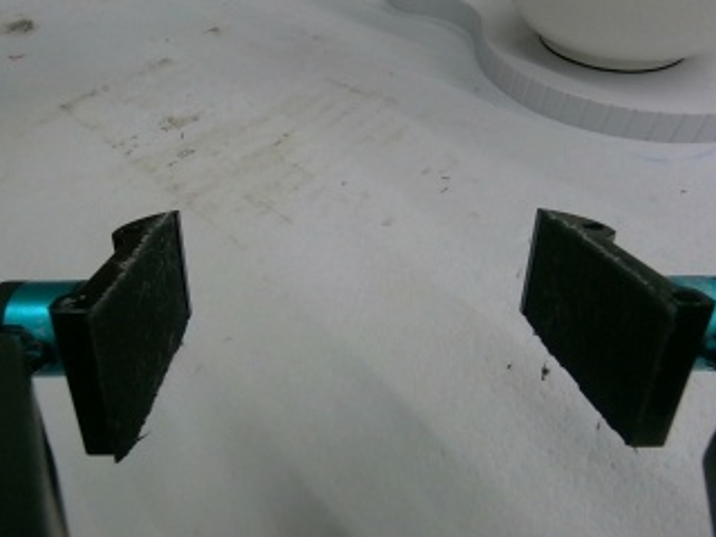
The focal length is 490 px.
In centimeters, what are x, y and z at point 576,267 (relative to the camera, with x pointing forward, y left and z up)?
(9.8, -4.2, 0.0)

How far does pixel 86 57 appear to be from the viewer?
0.31 m

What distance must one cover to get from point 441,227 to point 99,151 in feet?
0.58

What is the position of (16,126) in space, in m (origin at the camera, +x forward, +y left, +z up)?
(0.257, 0.192, 0.080)

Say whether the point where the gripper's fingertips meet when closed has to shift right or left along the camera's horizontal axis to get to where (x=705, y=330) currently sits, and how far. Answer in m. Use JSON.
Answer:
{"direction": "right", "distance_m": 0.052}

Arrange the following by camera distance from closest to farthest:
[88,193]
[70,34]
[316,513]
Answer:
[316,513]
[88,193]
[70,34]

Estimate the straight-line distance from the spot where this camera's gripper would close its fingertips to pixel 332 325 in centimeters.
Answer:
5.9

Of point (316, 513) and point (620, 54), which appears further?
point (620, 54)

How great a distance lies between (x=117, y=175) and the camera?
0.744ft

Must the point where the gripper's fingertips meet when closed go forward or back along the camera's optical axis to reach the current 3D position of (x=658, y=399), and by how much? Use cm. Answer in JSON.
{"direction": "back", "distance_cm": 3.1}

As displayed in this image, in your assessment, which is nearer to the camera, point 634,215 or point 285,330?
point 285,330

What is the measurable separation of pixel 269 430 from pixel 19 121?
0.24m

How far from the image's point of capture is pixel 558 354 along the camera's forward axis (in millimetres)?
105

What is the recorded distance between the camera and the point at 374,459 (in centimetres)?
14.0

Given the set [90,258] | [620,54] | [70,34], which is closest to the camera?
[90,258]

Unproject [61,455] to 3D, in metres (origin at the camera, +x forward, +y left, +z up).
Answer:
(0.139, 0.089, -0.056)

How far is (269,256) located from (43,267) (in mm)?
93

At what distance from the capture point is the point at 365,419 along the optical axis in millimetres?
147

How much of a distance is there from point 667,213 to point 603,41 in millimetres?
89

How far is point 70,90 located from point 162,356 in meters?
0.27

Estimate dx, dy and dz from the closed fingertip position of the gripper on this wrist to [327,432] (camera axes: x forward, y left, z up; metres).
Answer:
(0.032, 0.008, -0.043)

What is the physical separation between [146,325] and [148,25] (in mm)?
339

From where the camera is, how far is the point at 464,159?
231 mm

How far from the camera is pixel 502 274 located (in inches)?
7.29

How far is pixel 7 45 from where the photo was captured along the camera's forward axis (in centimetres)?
32.7

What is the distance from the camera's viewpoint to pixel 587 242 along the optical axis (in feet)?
0.31

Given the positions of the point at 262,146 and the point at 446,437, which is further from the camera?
the point at 262,146
